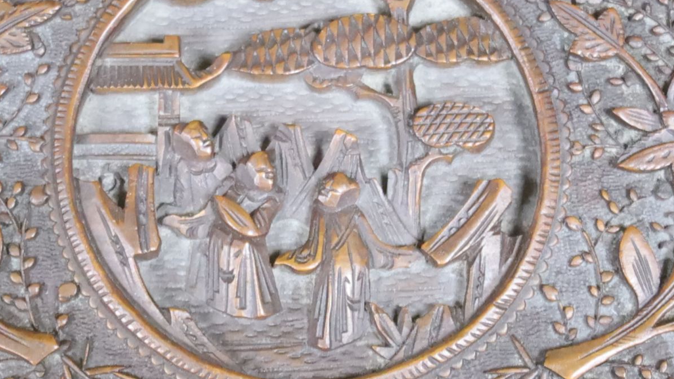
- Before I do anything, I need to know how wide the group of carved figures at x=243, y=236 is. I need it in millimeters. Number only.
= 42
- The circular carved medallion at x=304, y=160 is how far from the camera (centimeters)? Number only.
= 27.8
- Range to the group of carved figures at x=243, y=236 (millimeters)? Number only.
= 274
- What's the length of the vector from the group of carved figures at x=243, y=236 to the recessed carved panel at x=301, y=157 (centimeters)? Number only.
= 1.7
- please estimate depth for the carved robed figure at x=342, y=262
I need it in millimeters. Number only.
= 274
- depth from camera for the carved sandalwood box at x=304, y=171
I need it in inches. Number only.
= 10.9
